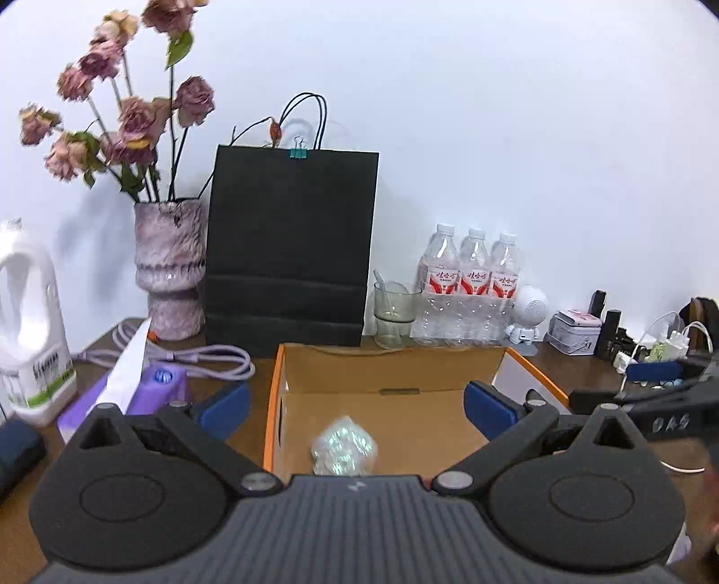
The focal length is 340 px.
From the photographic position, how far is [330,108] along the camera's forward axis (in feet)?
1.699

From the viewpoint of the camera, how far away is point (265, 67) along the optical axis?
0.483 meters

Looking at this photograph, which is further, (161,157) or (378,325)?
(378,325)

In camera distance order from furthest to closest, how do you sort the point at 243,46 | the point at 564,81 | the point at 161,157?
the point at 564,81
the point at 243,46
the point at 161,157

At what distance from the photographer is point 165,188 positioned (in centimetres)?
44.6

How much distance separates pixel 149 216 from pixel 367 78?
1.433 feet

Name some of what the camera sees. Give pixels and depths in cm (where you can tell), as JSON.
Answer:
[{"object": "shiny crumpled packet", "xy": [343, 451], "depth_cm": 27.1}, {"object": "glass", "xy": [395, 311]}, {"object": "purple tissue box", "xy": [139, 396], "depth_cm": 25.9}, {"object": "open cardboard box", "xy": [392, 365], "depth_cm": 44.7}, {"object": "black paper bag", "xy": [289, 247], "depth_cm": 48.4}]

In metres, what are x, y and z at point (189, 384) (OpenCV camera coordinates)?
(-0.232, 0.115, 0.414)

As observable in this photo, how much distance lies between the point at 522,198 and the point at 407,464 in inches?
20.95

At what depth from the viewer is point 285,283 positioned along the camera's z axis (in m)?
0.497

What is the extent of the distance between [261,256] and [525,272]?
51.2cm

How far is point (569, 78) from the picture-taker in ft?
1.643

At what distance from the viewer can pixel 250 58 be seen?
473mm

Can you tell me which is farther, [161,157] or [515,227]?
[515,227]

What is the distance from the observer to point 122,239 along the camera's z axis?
56.6cm

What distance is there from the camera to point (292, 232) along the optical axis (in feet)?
1.574

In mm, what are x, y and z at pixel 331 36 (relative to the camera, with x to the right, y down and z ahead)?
(-49, -483, 471)

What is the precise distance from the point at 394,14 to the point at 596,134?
501 mm
